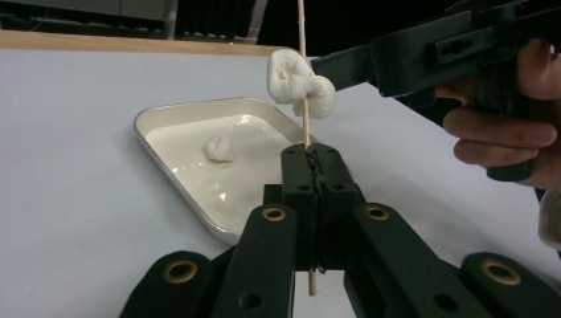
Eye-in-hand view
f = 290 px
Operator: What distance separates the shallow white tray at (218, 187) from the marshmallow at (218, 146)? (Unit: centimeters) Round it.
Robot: 4 cm.
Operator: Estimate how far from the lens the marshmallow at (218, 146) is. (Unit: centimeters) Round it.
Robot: 24 cm.
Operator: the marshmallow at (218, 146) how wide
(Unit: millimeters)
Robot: 24 mm.
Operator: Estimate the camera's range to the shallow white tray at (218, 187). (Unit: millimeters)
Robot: 218 mm.
